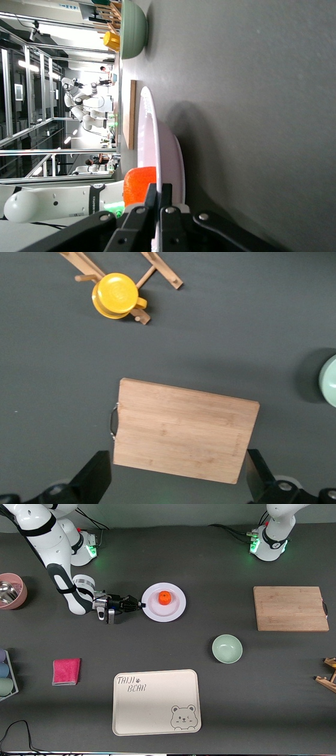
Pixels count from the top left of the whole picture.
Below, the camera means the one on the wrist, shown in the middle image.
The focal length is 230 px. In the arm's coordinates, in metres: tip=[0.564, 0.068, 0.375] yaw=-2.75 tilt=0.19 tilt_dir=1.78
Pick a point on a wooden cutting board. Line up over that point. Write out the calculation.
Wooden cutting board: pixel (183, 431)
Spot straight below the gripper: (194, 358)
Gap right in the picture ≈ -0.031 m
Gap up in the picture ≈ -0.180 m
Picture right, in the arm's axes = (cos(yaw), sin(yaw)) = (cos(-2.75), sin(-2.75)) = (-0.924, -0.382)
Picture up, in the arm's axes = (-sin(yaw), cos(yaw)) = (0.382, -0.924)
Move = gap right · picture right + gap up · picture up = -0.031 · (-0.924, -0.382) + (-0.180) · (0.382, -0.924) = (-0.040, 0.178) m
Goal = tip + move = (0.564, 0.068) + (-0.040, 0.178) = (0.524, 0.246) m
Length of the move = √((-0.040)² + 0.178²) = 0.182 m
Lined up before the move (within 0.02 m)? 0.182 ≥ 0.02, so no
